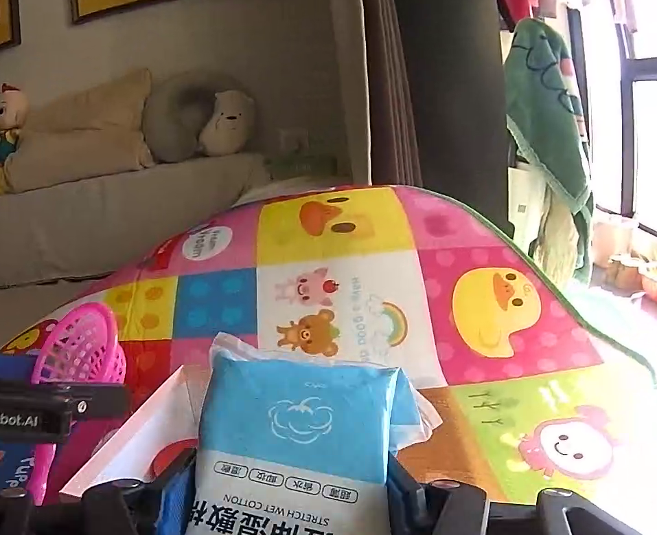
Determine whether point (476,314) is positioned at a distance of less than 28 cm from the camera.
Answer: No
What's the camera's distance to point (294,58)? [cm] Round it.
Answer: 137
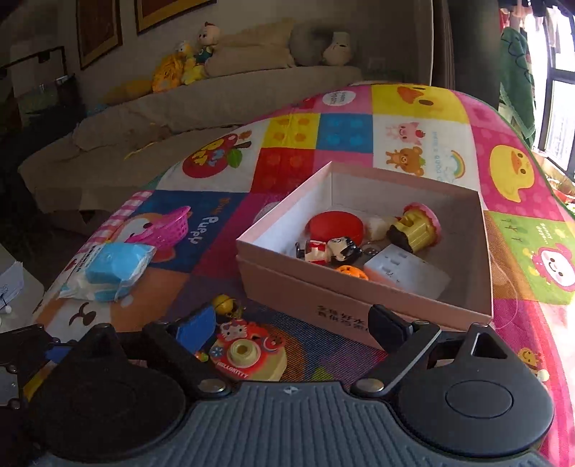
Determine whether point (260,66) is positioned at a distance of less than 70 cm from the camera.
Answer: No
What's the camera's distance to point (69,235)? [cm] Round it.
Answer: 134
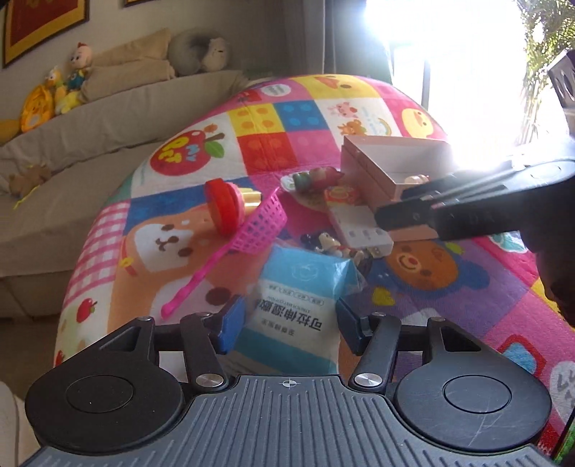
Determine whether point (242,215) is positioned at a distance of less than 20 cm from the camera.
Answer: No
What's the camera's distance to point (206,341)? [cm] Round it.
Answer: 8
